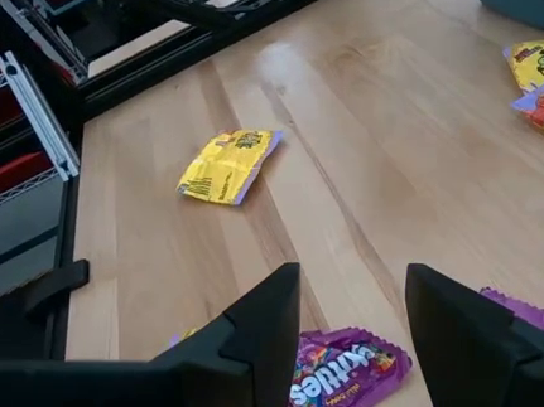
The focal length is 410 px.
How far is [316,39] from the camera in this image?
0.46m

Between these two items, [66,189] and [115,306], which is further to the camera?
[66,189]

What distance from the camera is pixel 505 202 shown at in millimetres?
243

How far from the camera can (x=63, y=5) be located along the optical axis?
2.45 m

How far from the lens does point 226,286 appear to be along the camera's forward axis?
291mm

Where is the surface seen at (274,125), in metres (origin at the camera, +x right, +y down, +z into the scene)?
(0.003, -0.074, 0.390)

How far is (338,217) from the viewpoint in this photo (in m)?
0.29

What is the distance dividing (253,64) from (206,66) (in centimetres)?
7.7

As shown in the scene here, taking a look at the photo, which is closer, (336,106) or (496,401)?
(496,401)

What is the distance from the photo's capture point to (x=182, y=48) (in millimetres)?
540

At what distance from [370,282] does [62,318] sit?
0.808 ft

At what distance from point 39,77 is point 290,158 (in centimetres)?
34.0

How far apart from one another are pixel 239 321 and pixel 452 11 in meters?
0.43

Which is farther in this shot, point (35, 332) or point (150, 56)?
point (150, 56)

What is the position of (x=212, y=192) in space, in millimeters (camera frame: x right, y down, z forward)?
(-48, -9, 349)

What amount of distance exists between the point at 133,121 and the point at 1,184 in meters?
1.36

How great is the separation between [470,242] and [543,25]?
21.9cm

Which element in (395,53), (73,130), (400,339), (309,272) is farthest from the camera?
(73,130)

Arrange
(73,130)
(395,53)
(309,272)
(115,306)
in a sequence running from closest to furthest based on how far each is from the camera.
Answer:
(309,272)
(115,306)
(395,53)
(73,130)

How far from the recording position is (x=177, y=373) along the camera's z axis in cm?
3.5

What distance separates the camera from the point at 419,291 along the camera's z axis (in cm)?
9.1

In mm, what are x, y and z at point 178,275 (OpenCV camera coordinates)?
(-69, 54, 317)

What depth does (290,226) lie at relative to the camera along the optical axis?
0.30 meters
